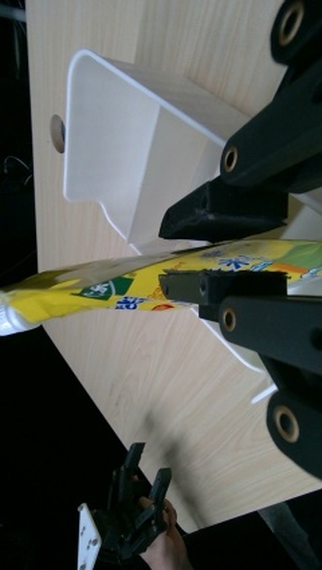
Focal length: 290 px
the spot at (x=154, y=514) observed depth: 399 mm
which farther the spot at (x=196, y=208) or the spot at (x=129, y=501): the spot at (x=129, y=501)
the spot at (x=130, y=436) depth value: 616 mm
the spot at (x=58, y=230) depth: 522 mm
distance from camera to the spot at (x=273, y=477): 332 mm
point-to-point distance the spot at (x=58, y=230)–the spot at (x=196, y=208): 490 mm
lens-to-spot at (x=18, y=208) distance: 1425 mm
